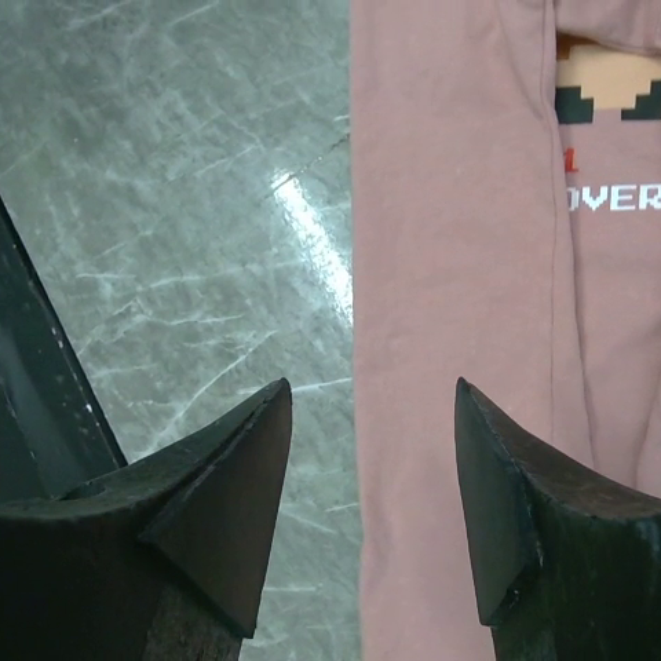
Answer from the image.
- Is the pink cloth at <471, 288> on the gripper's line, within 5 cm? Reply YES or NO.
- NO
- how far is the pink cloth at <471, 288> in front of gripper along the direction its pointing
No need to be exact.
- About 13 cm
